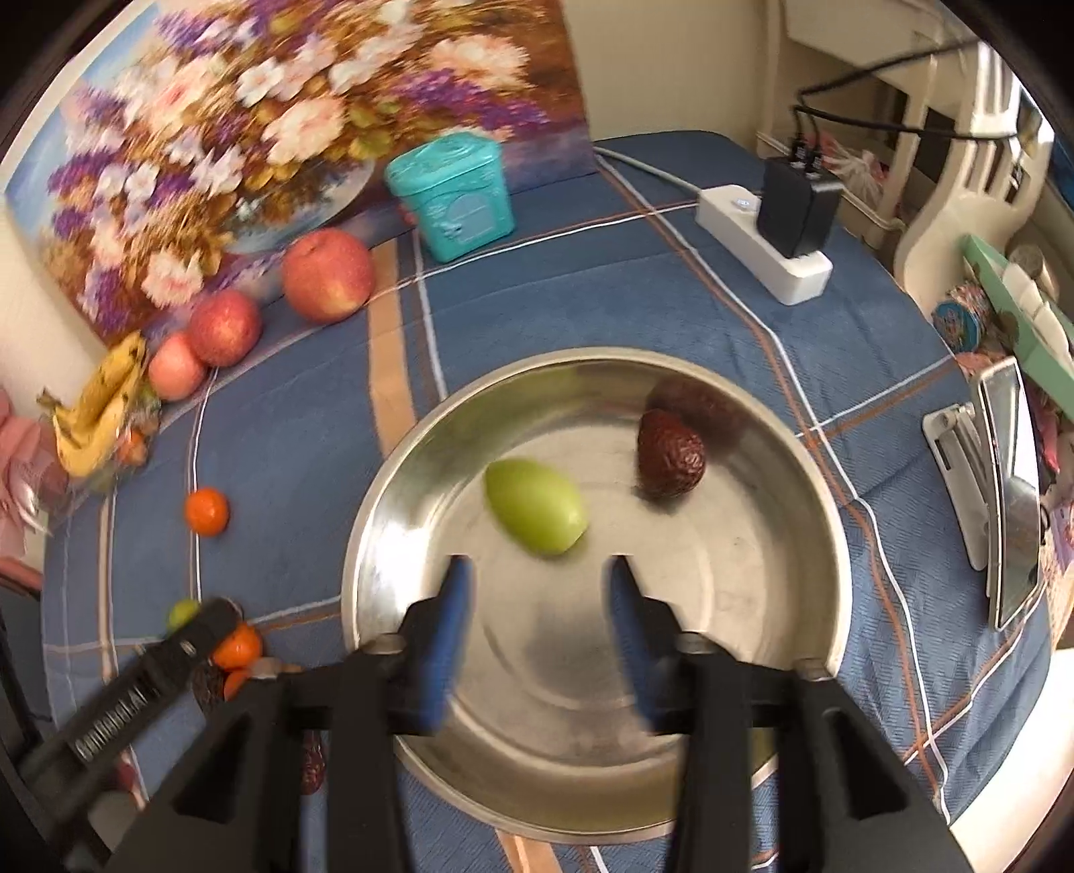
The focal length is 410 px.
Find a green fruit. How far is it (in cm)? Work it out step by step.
Location: (534, 508)
Endpoints: (493, 461), (576, 544)
Apparent size = sqrt((576 - 493)**2 + (544 - 461)**2) = 117 px
Actual size ~ 5.7 cm
Depth = focal length * actual size / apparent size = 410 * 5.7 / 117 = 20.0 cm
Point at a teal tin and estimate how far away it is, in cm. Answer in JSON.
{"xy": [454, 195], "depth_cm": 24.1}
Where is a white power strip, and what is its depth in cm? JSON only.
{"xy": [759, 249], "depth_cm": 22.3}
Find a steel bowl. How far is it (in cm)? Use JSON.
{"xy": [806, 591], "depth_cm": 14.9}
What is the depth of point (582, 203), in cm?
29.8
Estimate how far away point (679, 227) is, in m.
0.27
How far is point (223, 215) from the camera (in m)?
0.24
